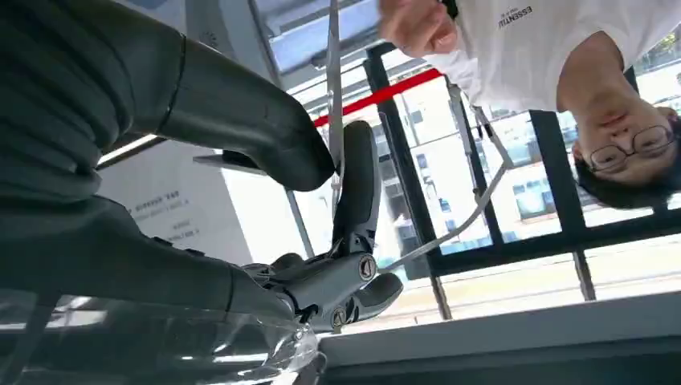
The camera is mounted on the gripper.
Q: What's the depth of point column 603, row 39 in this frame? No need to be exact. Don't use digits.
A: twenty-seven inches
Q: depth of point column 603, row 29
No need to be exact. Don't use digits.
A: twenty-seven inches
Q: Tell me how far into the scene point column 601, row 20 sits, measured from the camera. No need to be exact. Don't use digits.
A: twenty-seven inches
